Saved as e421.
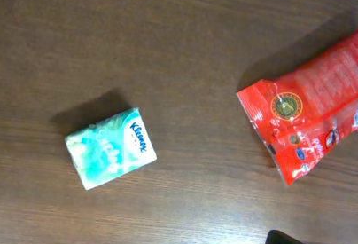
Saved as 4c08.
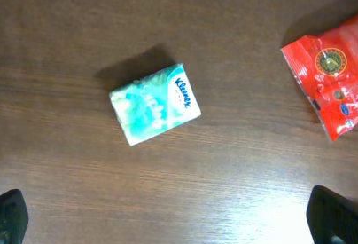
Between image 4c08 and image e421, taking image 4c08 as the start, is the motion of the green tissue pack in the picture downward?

yes

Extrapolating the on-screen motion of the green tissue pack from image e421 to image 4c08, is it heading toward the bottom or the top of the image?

the top

